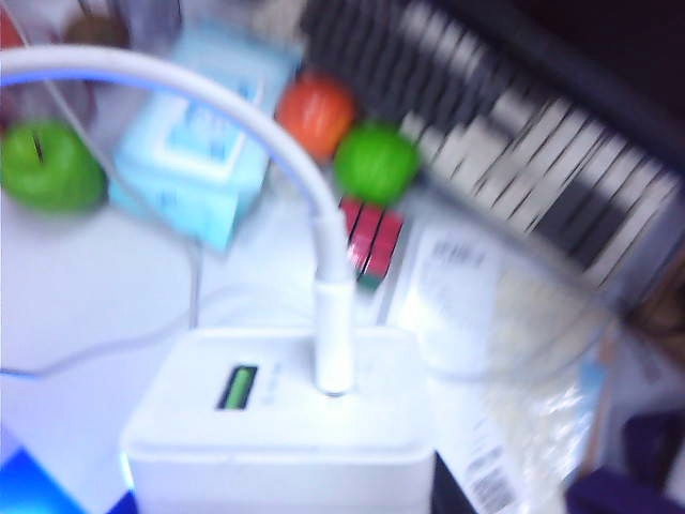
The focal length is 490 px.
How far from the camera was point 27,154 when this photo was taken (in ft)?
1.296

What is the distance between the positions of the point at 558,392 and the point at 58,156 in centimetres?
46.8

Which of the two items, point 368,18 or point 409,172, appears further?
point 368,18

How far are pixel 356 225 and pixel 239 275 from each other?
12.2cm

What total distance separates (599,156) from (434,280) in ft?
0.656

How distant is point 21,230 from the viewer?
443 mm

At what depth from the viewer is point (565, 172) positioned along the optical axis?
469 millimetres

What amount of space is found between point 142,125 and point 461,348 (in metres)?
0.353

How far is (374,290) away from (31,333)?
29.7cm

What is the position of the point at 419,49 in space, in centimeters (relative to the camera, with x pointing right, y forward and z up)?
(7.1, 49.5, 20.8)

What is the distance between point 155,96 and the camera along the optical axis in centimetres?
45.6

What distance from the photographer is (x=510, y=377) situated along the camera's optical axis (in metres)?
0.435

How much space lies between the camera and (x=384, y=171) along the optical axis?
1.384 ft

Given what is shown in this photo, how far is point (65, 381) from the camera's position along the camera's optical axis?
0.406 meters

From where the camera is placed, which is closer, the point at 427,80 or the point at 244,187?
the point at 244,187

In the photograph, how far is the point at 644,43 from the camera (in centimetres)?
29.1

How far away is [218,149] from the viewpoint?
0.441 meters

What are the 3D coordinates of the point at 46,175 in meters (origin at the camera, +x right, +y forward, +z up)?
(-0.242, 0.393, 0.064)

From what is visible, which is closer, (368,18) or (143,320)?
(143,320)

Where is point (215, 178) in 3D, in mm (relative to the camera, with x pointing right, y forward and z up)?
(-118, 433, 68)

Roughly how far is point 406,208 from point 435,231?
38 mm
